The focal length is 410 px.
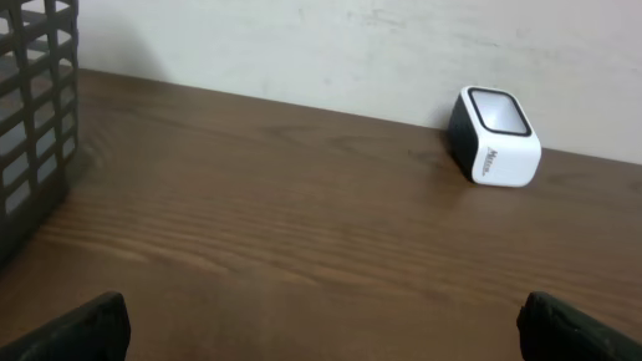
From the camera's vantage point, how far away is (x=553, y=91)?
1.914ft

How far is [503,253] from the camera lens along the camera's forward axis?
15.63 inches

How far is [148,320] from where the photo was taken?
0.269 metres

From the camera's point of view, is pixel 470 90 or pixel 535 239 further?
pixel 470 90

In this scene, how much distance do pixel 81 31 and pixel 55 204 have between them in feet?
1.078

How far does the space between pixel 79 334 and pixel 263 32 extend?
1.709 feet

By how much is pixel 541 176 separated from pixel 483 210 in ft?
0.531

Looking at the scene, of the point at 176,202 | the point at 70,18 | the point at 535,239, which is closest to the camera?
the point at 70,18

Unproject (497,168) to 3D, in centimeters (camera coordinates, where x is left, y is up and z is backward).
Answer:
(-21.2, 1.4, -48.5)

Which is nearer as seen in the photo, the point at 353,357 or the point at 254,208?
the point at 353,357

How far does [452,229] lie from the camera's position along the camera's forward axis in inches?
16.34

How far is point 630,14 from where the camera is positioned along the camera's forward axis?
0.524 metres

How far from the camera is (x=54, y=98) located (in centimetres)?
28.4

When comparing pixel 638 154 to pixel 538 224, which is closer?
pixel 538 224

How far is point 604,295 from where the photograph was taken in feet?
1.219

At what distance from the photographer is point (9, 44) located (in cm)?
22.1

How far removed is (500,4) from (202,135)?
1.374 feet

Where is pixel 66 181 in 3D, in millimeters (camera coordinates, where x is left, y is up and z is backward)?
(217, -1, -343)

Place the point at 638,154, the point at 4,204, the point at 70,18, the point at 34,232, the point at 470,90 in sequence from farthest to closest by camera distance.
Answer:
1. the point at 638,154
2. the point at 470,90
3. the point at 34,232
4. the point at 70,18
5. the point at 4,204

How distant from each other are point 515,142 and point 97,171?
456mm

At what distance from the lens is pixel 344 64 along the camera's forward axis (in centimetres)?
56.6

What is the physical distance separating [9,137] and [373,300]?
27.5 cm

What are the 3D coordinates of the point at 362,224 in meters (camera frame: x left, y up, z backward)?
(-0.041, -0.043, -0.397)
